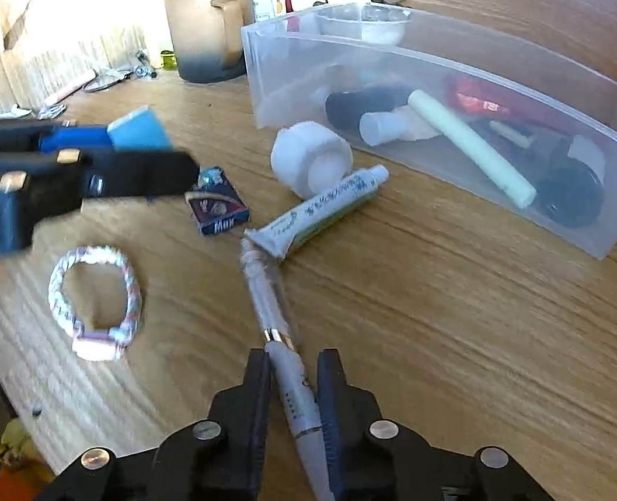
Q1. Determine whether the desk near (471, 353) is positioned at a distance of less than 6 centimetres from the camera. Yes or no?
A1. No

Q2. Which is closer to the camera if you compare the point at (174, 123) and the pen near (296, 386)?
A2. The pen near (296, 386)

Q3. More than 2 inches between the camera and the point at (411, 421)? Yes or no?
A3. Yes

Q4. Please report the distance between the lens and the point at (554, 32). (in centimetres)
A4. 27.0 centimetres

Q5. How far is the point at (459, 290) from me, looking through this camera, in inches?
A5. 5.9 inches

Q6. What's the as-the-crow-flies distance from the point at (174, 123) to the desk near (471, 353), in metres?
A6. 0.270 metres

